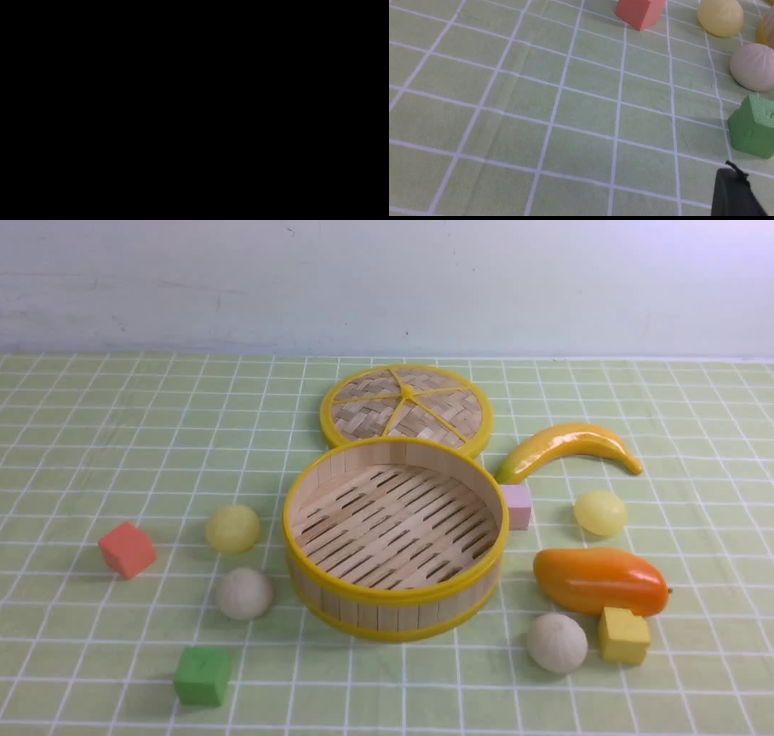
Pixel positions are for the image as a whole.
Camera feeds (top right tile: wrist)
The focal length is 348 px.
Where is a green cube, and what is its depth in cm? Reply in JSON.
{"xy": [760, 127], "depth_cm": 26.6}
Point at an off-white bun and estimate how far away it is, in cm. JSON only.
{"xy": [756, 66], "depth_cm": 33.7}
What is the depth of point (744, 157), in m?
0.283
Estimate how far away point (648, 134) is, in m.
0.264
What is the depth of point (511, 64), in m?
0.266
